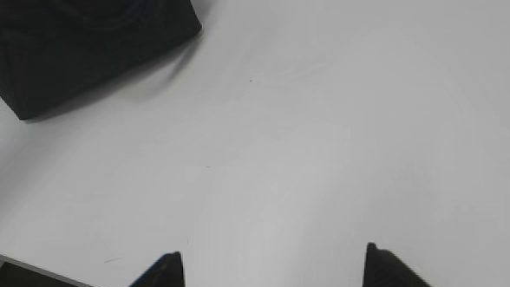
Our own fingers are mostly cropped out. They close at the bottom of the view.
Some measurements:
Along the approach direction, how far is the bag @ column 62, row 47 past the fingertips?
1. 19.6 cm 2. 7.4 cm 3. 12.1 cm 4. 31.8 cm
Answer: 4
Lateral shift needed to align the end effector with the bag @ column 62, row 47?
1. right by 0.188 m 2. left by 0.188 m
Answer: 2
